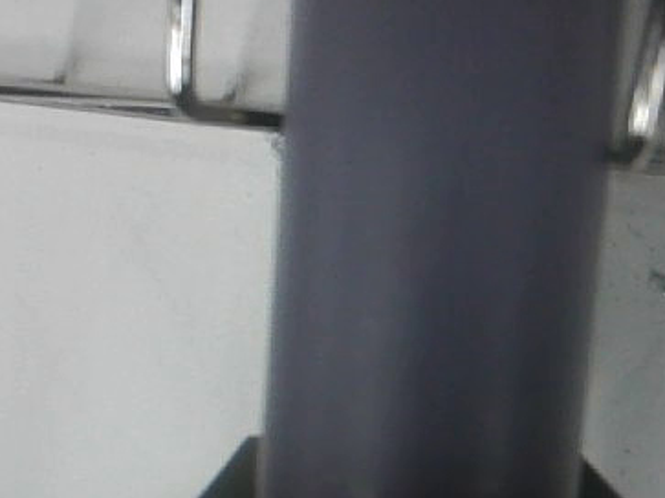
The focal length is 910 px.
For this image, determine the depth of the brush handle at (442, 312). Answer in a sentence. The depth is 7.1 cm.
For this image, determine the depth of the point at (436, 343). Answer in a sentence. The depth is 7.2 cm.
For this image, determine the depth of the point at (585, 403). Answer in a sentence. The depth is 17.7 cm.
